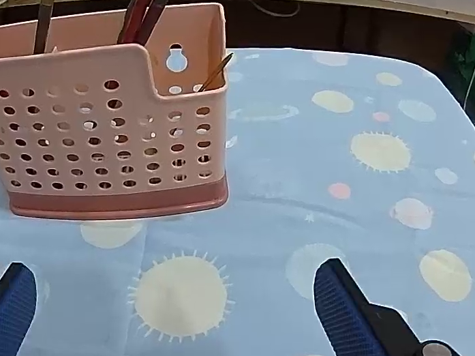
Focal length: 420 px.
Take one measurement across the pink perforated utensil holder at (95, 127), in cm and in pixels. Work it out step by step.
True size ≈ 15.8 cm
Edge pixels: (86, 14), (105, 218)
Size in the image = sqrt((105 - 86)^2 + (218 - 14)^2) = 205 px
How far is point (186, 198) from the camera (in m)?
0.33
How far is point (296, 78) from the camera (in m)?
0.48
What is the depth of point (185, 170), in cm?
31.1
